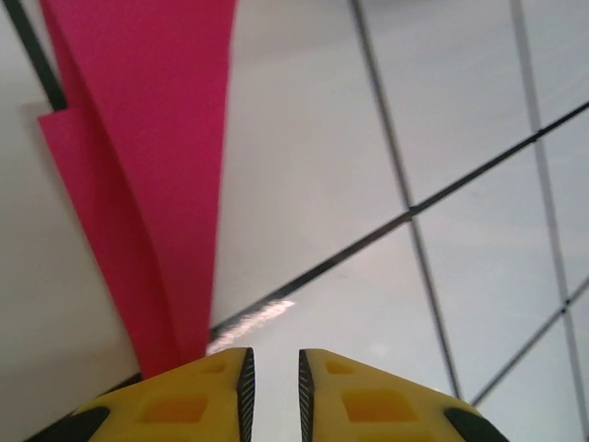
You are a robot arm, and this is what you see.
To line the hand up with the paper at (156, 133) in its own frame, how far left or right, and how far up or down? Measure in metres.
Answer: left: 0.031 m and up: 0.049 m
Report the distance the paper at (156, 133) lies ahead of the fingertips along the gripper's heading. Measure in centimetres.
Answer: 3.1 cm
